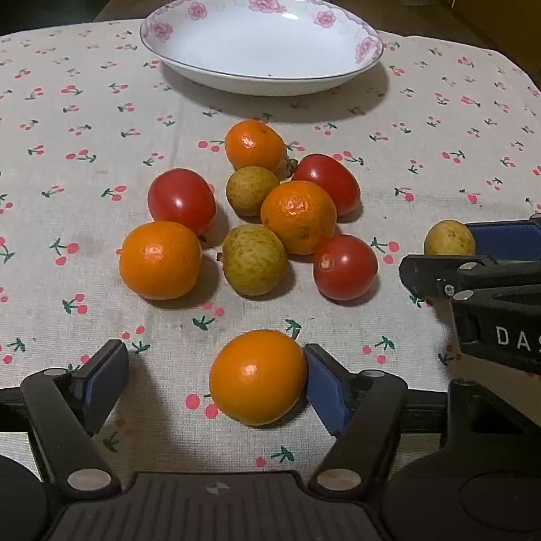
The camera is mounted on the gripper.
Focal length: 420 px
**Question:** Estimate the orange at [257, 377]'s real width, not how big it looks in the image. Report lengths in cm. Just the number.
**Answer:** 3

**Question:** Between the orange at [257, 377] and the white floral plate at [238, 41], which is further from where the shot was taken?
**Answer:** white floral plate

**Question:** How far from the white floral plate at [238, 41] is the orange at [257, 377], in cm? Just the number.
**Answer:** 30

